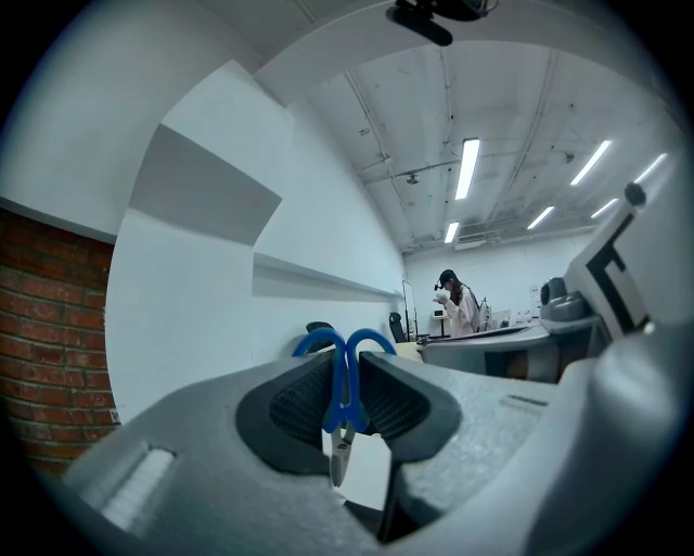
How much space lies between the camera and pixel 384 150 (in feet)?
5.396

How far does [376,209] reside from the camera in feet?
9.254

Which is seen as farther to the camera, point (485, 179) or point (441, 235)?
point (441, 235)

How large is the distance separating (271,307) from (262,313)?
0.059 metres

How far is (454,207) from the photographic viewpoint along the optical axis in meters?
3.230

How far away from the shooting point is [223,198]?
37.2 centimetres

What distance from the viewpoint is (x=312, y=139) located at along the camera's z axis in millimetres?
1118

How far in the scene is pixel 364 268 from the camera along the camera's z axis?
1.673 meters

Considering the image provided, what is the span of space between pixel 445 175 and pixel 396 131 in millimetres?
1308

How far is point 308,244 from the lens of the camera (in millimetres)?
892

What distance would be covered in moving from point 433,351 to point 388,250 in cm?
313.2

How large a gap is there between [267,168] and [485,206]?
4.748 meters

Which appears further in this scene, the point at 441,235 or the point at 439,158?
the point at 441,235

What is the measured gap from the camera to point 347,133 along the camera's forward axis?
4.860 ft

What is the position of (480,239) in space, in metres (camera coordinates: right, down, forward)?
(4.000, -1.092, 3.997)

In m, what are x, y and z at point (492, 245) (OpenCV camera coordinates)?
(4.512, -0.932, 4.004)

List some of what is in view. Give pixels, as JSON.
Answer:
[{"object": "scissors", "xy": [343, 386]}]

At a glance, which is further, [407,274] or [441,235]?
[407,274]
